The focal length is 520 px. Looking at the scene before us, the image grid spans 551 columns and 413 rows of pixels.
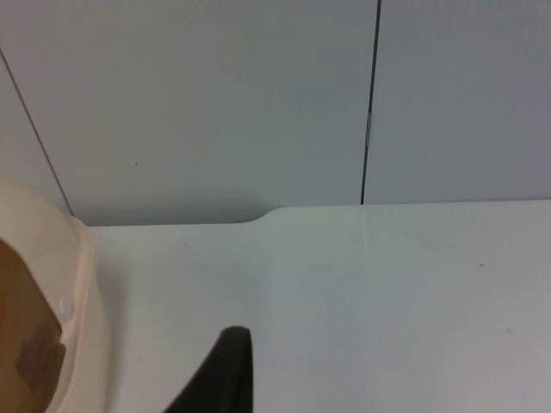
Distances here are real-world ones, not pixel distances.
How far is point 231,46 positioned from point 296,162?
168 mm

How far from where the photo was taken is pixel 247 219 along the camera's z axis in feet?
2.369

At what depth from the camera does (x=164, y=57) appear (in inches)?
21.47

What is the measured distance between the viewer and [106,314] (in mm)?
592

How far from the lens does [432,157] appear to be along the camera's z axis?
0.635m

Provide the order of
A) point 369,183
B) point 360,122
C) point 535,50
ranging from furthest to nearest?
point 369,183, point 360,122, point 535,50

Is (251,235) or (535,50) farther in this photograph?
(251,235)

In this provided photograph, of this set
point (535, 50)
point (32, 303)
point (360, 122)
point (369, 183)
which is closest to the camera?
point (32, 303)

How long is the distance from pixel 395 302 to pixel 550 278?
0.578 ft

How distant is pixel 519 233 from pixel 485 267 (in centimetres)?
7.6

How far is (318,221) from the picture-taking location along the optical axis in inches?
26.72

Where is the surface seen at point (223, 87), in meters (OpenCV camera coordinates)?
(-0.055, -0.146, 0.569)

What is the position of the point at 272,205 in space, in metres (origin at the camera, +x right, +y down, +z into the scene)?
(-0.003, -0.022, 0.700)

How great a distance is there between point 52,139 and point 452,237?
49.5 centimetres

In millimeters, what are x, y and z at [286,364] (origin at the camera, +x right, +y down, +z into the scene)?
(12, 144, 529)

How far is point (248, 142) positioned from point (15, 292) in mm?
327

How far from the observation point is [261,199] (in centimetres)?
69.3

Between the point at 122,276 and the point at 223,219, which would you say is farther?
the point at 223,219

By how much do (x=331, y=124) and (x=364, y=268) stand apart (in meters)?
0.172

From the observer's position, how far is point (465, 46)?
529 millimetres

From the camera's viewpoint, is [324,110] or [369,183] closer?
[324,110]

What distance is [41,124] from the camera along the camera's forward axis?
613mm

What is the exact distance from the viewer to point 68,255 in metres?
0.449
